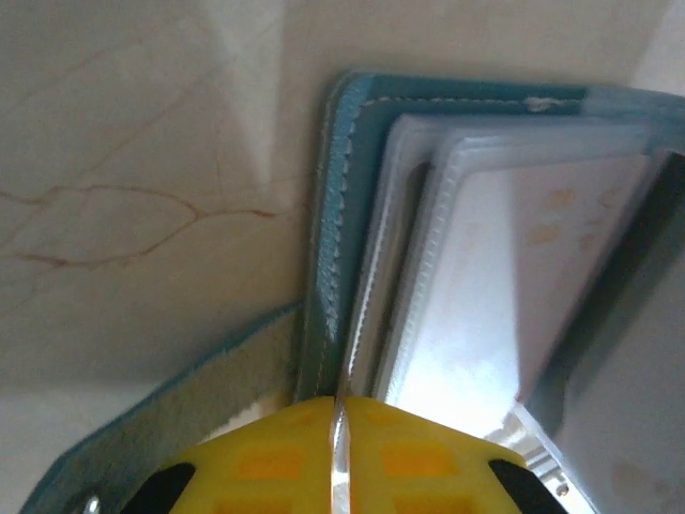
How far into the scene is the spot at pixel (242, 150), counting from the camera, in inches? 2.3 in
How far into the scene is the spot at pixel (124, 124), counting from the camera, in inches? 1.9 in
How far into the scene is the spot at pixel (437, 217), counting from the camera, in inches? 2.7 in
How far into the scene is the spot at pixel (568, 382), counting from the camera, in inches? 4.5 in
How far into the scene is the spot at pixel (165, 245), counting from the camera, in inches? 2.4 in
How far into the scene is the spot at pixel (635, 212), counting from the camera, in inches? 3.8 in
